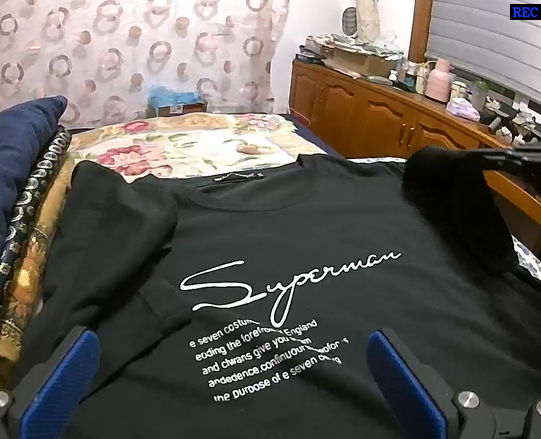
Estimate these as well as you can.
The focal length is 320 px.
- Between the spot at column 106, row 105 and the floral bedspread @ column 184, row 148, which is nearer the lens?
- The floral bedspread @ column 184, row 148
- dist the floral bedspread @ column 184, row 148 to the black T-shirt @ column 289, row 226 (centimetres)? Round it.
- Roughly 92cm
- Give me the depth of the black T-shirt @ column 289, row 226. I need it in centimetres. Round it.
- Roughly 30cm
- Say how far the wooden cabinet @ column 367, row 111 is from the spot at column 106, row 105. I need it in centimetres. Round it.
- Roughly 152cm
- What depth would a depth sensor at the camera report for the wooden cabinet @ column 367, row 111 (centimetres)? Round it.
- Roughly 164cm
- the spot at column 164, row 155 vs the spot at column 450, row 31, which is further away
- The spot at column 450, row 31
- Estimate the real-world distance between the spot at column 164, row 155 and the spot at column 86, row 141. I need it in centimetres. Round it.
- Roughly 38cm
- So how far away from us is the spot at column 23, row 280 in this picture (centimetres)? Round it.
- Roughly 15cm
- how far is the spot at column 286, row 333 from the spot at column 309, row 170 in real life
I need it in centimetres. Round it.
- Roughly 24cm
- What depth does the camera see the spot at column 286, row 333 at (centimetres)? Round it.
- Roughly 20cm
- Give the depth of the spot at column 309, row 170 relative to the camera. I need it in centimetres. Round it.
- Roughly 40cm
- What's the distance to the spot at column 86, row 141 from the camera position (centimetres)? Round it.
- Roughly 111cm
